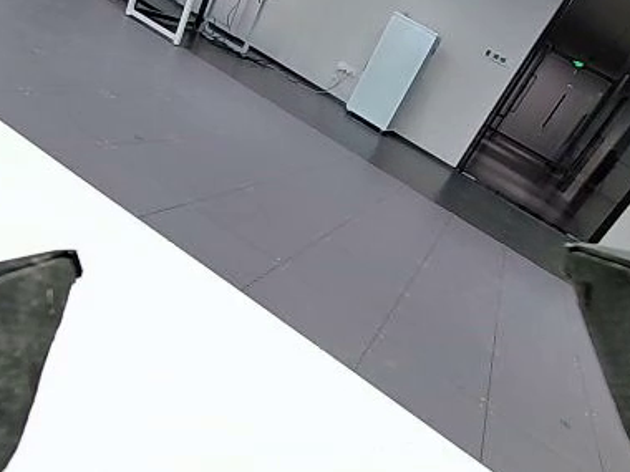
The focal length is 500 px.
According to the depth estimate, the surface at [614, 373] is 7.9 cm from the camera.
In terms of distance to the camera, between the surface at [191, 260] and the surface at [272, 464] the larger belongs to the surface at [191, 260].
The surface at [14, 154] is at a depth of 51.5 cm.
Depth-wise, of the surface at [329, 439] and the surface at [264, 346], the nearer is the surface at [329, 439].
